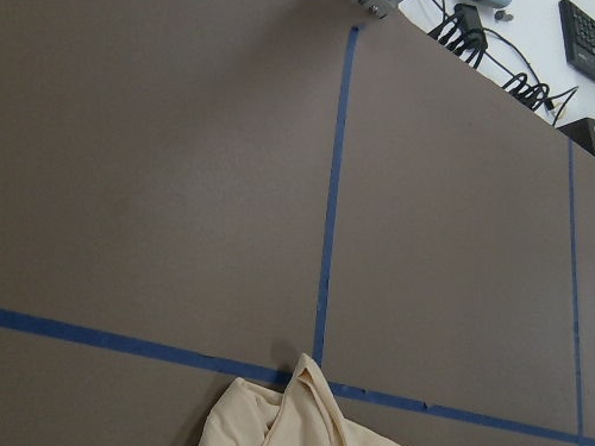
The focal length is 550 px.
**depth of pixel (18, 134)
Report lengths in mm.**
approximately 333 mm

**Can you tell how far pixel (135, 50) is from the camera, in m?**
approximately 0.396 m

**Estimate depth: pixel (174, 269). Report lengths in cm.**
approximately 37.2 cm

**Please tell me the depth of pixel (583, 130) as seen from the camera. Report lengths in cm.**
approximately 92.4 cm

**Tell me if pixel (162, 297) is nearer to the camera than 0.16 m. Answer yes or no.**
no

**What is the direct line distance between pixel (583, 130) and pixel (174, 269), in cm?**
approximately 80.3 cm

